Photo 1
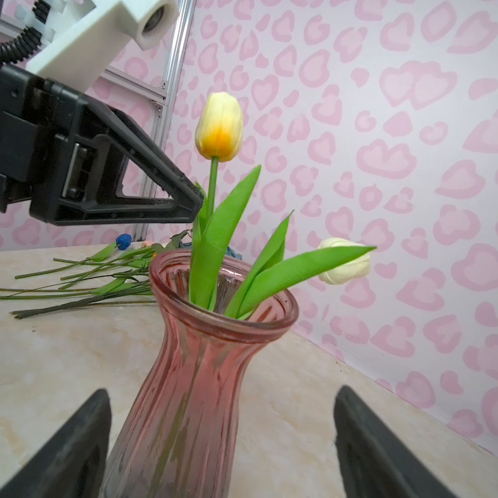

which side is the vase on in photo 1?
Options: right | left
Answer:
left
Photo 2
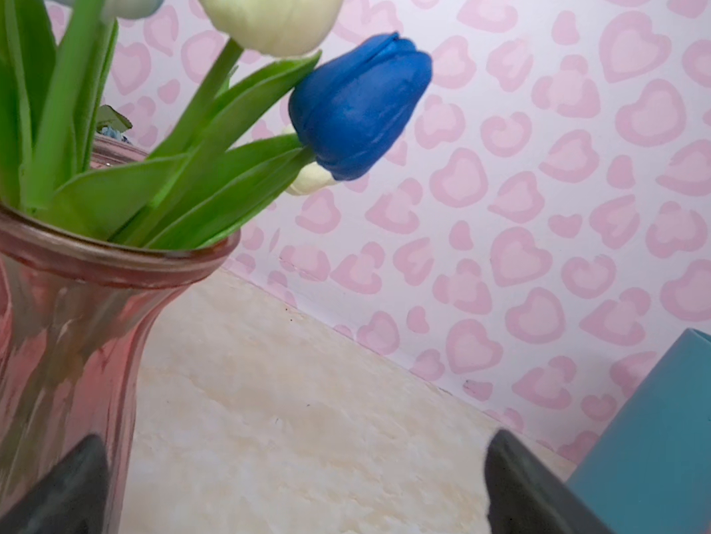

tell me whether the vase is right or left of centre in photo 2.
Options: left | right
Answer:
right
